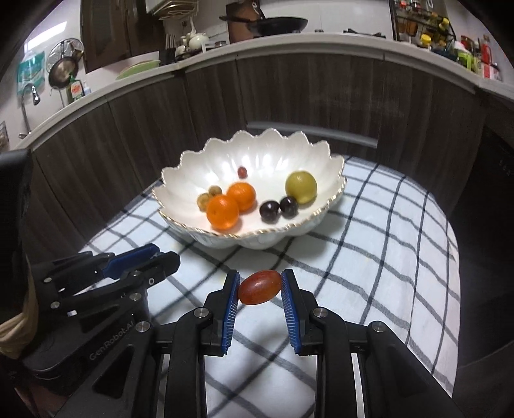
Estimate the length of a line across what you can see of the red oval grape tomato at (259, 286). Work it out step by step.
Actual span ≈ 1.9 cm
Opposite edges: (254, 273), (266, 302)
Span in the image = sqrt((266 - 254)^2 + (302 - 273)^2) = 31 px
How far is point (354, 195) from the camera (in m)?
0.301
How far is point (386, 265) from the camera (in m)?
0.199
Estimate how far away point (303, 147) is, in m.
0.339
